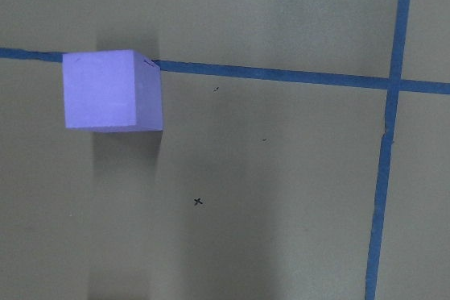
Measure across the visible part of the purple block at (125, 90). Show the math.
True size ≈ 8.0 cm
Endpoints: (63, 93), (160, 89)
Apparent size = √((160 − 63)² + (93 − 89)²) = 97 px
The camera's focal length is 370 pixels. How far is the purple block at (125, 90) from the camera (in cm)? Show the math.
Distance from the camera = focal length × true size / apparent size = 370 × 8.0 / 97 = 30.5 cm
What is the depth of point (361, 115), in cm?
33.5
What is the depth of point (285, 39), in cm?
34.0
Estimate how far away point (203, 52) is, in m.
0.35
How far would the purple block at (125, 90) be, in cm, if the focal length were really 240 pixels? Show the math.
Distance from the camera = focal length × true size / apparent size = 240 × 8.0 / 97 = 19.8 cm
